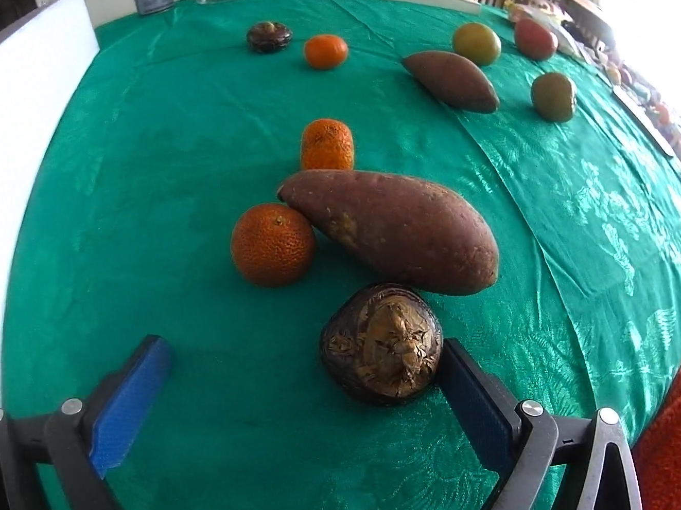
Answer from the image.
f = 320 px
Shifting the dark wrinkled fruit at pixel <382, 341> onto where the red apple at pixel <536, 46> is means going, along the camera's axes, 0.30 metres right, 0.31 metres up and 0.18 metres forward.
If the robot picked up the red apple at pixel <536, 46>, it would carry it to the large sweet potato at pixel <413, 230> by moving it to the left in the frame.
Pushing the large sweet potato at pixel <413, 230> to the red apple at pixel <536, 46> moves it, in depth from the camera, farther
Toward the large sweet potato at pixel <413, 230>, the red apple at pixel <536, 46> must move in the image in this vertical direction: down.
